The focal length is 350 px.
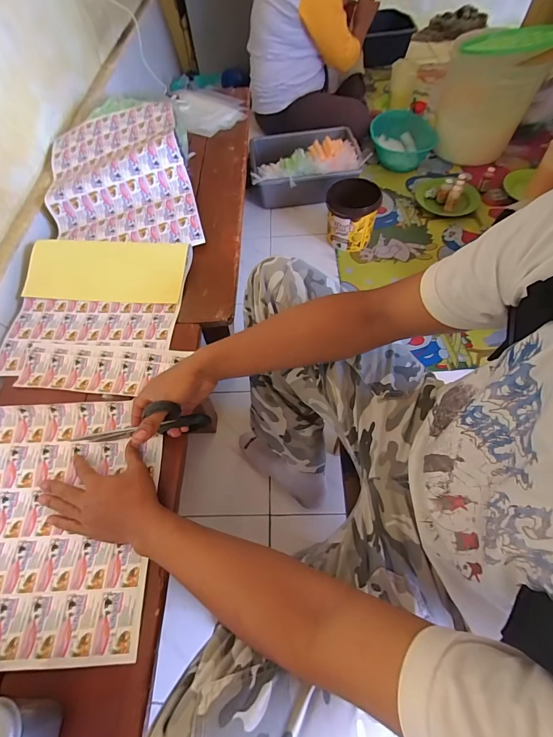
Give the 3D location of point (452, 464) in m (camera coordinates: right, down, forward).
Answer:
(0.176, 0.096, 0.348)

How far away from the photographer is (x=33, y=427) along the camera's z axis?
21.82 inches

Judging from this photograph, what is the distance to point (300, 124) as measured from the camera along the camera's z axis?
1.614m

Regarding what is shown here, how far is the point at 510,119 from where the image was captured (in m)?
1.352

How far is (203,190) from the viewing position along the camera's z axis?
85.3cm

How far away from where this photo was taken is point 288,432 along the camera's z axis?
0.679 metres

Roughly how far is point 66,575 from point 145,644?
5.45 inches

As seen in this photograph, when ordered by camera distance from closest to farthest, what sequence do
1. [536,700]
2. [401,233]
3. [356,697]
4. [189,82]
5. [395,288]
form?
[536,700]
[356,697]
[395,288]
[401,233]
[189,82]

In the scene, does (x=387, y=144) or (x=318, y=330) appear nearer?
(x=318, y=330)

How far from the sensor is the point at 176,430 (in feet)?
1.655

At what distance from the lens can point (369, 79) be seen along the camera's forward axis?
6.502 ft

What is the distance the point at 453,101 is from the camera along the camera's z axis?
4.317 ft

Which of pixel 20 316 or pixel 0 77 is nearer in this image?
pixel 20 316

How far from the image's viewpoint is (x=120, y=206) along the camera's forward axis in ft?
2.674

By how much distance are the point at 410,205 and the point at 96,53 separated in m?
1.244

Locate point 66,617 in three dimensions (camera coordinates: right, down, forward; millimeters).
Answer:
(-260, 309, 431)

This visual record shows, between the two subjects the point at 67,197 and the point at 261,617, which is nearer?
the point at 261,617

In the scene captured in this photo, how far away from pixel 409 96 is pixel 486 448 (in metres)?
2.021

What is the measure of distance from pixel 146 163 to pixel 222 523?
82.4 cm

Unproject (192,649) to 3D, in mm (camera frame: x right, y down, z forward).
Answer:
(-166, 558, 691)

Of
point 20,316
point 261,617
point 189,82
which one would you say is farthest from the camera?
point 189,82

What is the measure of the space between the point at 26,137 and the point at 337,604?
1.174 meters

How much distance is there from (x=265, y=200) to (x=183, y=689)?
4.380ft
